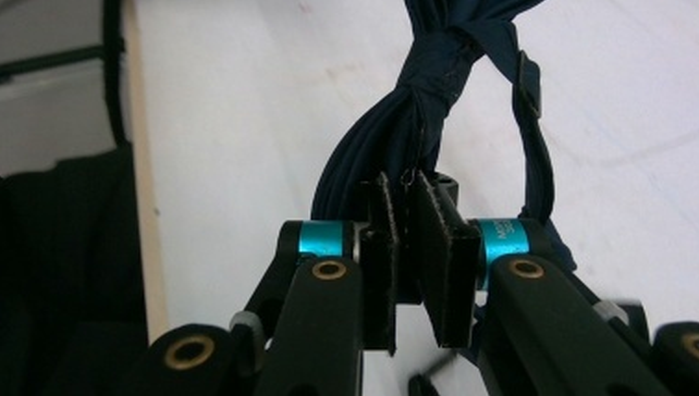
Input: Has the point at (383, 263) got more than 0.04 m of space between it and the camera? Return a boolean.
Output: True
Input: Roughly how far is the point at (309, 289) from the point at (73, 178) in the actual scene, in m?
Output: ~0.458 m.
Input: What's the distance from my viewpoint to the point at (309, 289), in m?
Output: ~0.066 m.
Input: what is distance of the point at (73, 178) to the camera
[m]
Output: ~0.424 m.
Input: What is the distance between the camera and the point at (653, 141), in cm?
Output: ~26.7 cm.
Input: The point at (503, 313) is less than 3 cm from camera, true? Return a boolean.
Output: False
